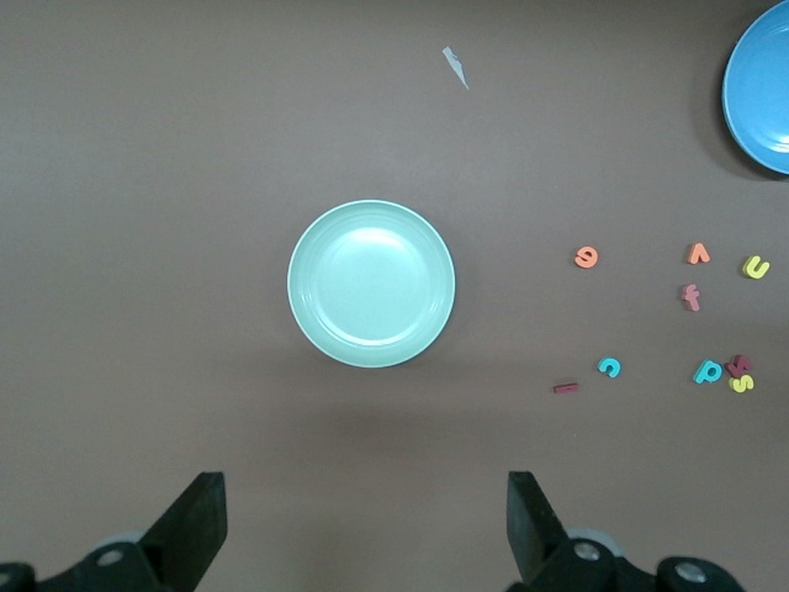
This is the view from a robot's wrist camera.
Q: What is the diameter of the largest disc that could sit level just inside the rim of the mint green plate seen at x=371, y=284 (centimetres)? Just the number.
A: 18
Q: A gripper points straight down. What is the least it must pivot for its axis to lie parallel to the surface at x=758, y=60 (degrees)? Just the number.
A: 84
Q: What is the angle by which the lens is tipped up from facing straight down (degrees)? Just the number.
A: 6
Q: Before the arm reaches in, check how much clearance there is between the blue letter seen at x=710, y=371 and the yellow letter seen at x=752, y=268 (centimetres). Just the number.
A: 11
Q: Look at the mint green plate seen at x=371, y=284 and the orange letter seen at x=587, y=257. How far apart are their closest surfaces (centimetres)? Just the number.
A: 15
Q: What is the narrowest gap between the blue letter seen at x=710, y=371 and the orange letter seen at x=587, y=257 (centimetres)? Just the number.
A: 19
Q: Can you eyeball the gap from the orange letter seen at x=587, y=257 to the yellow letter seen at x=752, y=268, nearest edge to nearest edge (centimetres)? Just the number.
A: 18
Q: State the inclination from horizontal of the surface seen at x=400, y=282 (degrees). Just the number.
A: 1
